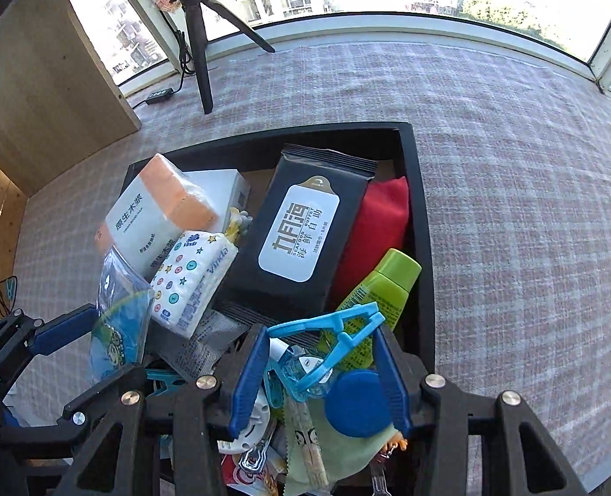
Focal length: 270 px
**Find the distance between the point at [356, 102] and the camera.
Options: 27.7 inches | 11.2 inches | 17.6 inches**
11.2 inches

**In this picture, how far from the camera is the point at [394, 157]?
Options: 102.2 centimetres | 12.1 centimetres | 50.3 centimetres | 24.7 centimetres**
24.7 centimetres

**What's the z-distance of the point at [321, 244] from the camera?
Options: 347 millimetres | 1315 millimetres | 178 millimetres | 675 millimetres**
178 millimetres

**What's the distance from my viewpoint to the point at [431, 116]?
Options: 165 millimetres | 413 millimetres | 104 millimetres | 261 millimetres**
261 millimetres

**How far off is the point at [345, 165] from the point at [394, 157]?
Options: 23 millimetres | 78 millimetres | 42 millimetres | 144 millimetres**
78 millimetres

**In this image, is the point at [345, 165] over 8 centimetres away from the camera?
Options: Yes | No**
Yes

